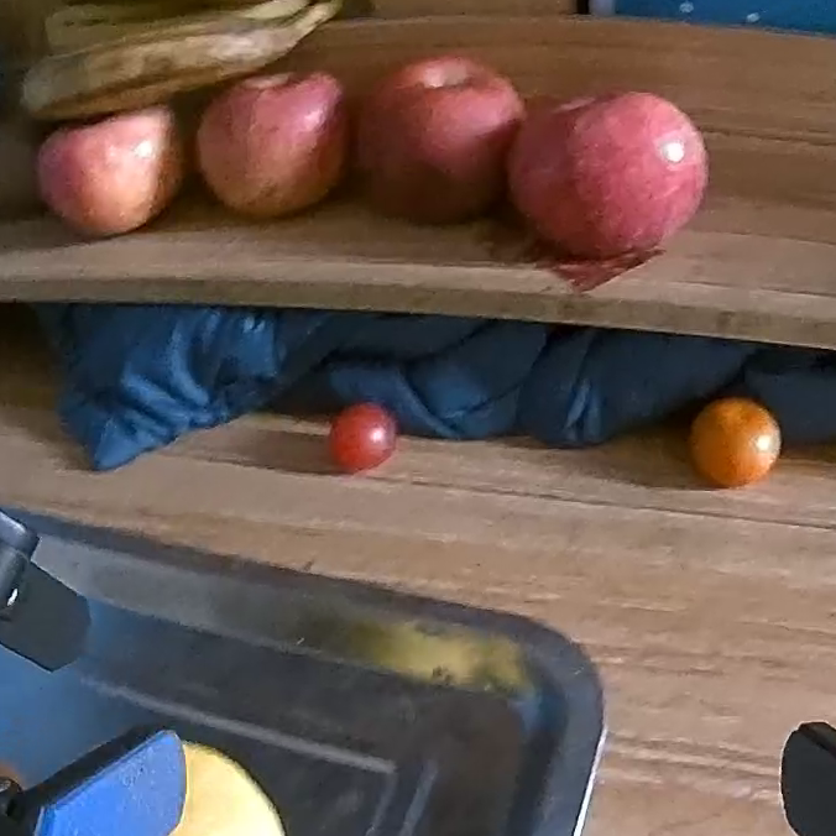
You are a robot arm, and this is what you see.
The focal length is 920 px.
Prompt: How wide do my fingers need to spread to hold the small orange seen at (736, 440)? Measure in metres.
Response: 0.03 metres.

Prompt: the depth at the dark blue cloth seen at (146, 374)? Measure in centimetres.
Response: 36 centimetres.

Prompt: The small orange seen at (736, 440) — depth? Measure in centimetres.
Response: 32 centimetres.

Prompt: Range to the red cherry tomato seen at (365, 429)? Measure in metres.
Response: 0.34 metres.

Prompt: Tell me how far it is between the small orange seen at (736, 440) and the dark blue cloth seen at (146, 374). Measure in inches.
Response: 9 inches.

